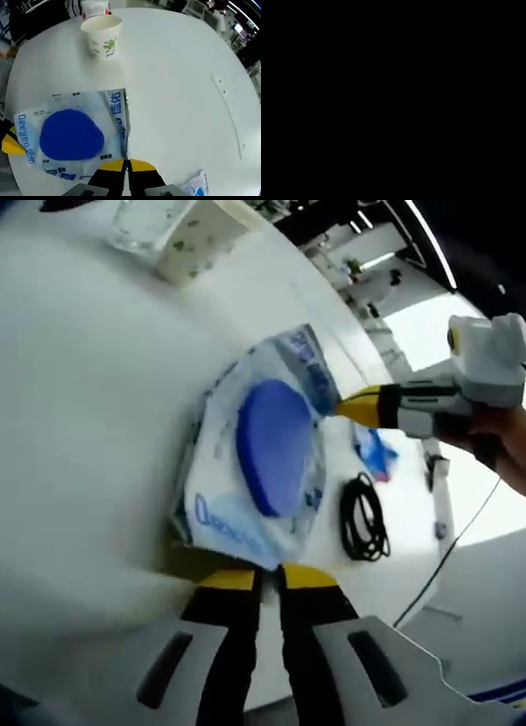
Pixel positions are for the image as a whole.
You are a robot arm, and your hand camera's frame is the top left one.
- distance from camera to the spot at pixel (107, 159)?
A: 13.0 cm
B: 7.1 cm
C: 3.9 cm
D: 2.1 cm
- A
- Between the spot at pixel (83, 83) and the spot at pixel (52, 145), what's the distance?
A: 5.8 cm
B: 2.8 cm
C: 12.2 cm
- C
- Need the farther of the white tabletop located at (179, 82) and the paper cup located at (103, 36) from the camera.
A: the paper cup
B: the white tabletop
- B
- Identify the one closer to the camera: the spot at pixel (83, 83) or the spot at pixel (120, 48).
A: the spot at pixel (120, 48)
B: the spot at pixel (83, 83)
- B
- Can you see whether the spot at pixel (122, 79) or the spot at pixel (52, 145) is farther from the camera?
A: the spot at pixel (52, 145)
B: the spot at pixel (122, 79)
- B
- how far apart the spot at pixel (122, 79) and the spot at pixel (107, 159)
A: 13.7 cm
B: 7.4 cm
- A
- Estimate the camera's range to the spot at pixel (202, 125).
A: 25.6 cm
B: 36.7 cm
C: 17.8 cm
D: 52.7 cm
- C
